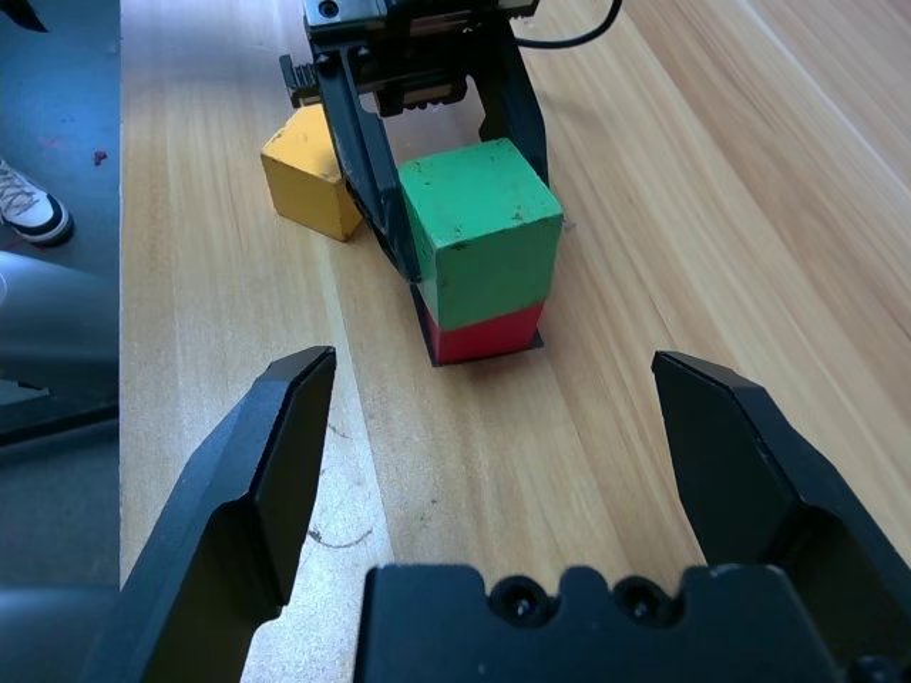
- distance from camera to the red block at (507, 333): 22.1 cm
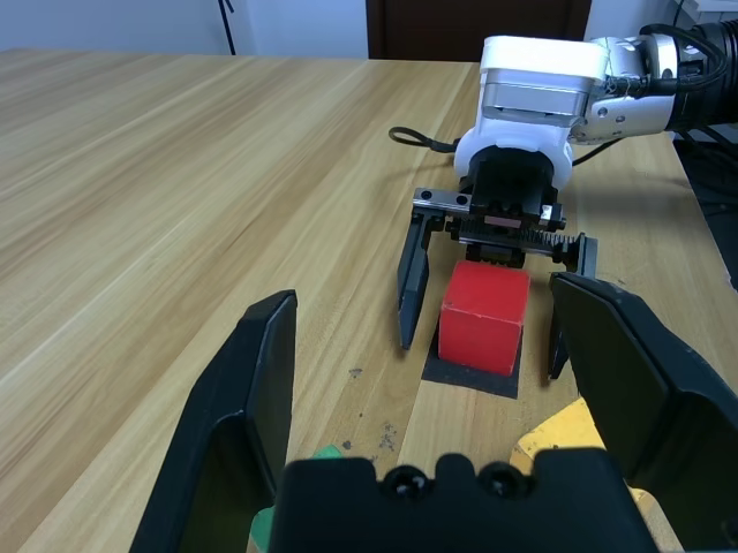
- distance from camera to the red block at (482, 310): 22.2 cm
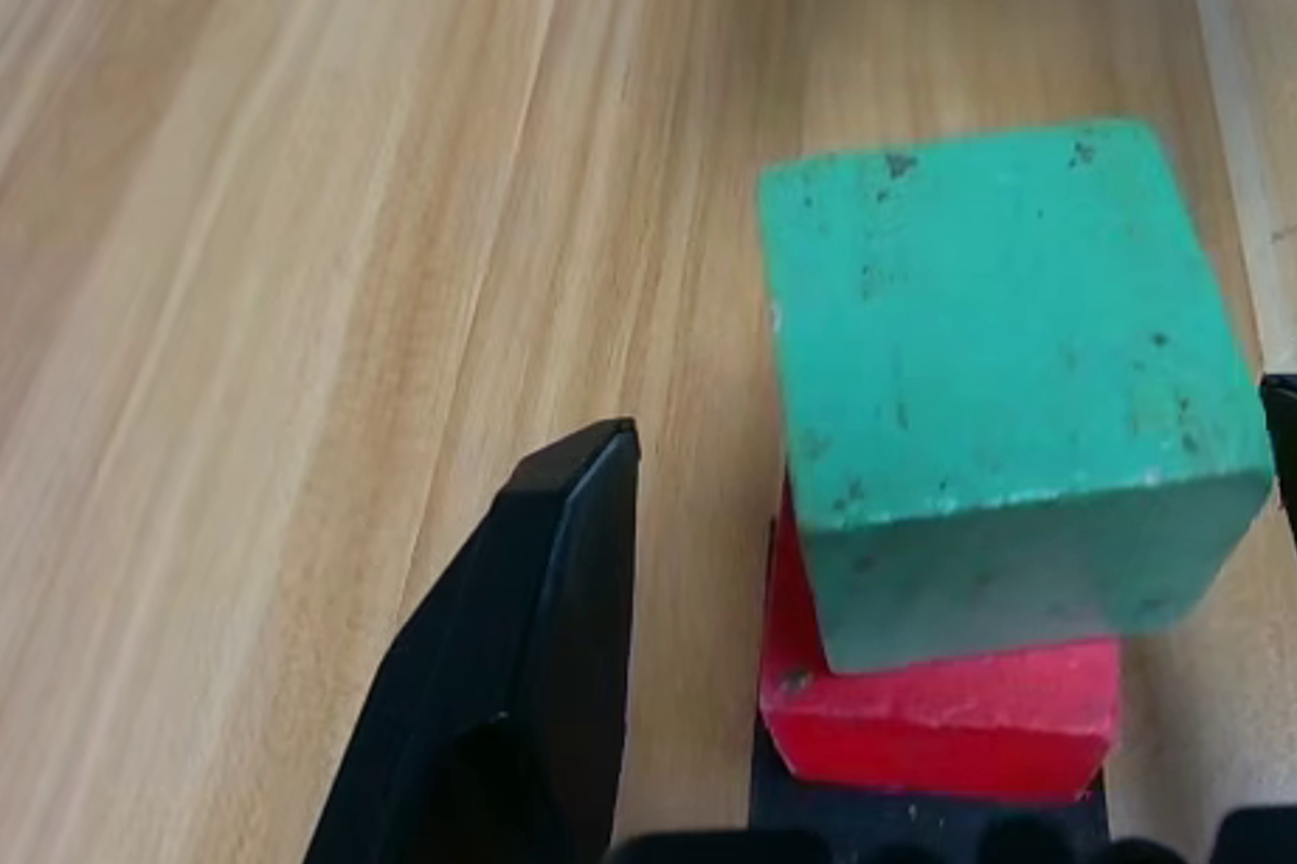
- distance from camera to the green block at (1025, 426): 9.3 cm
